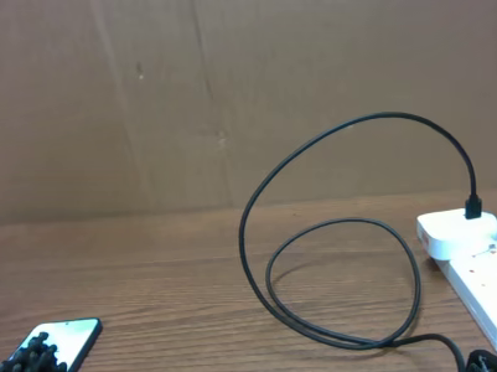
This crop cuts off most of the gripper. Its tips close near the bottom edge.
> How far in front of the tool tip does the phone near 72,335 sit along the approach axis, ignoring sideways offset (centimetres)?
24.3 cm
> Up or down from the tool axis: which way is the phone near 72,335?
Down
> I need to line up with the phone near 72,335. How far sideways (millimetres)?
Left by 198 mm
